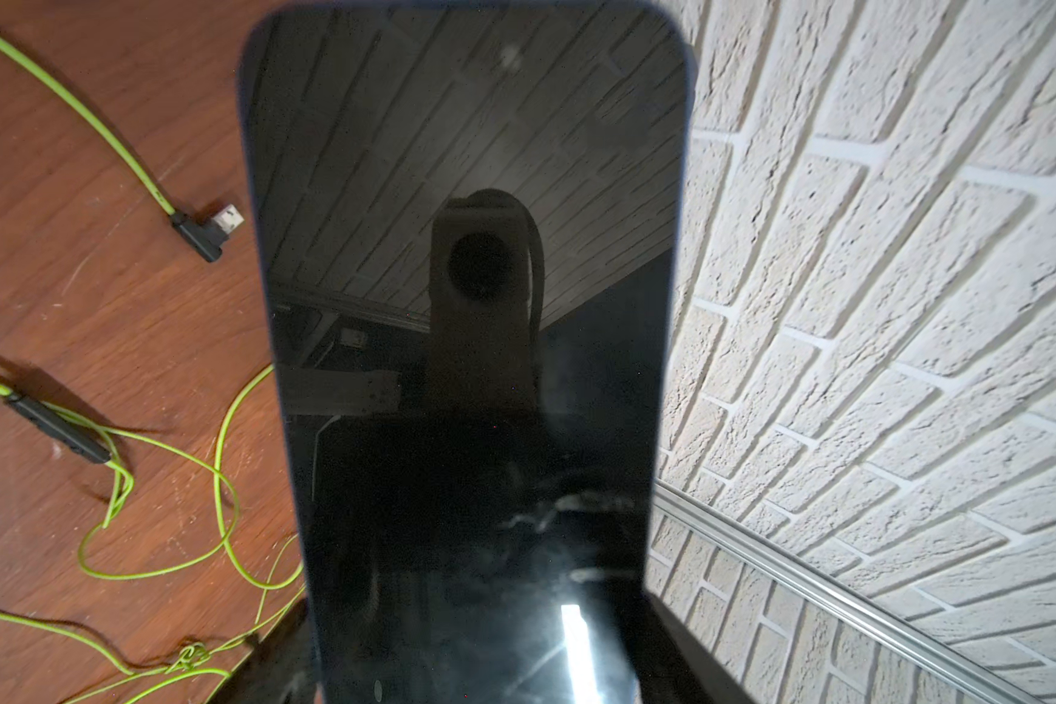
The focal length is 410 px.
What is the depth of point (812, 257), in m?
0.374
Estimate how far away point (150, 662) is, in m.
0.216
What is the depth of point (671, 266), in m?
0.065
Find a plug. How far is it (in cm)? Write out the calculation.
Pixel: (207, 234)
Endpoints: (188, 243), (223, 208)
Span in pixels = sqrt((223 - 188)^2 + (243 - 208)^2) = 49 px
True span ≈ 1.8 cm
Depth = focal length * true span / span in pixels = 410 * 1.8 / 49 = 15.1 cm
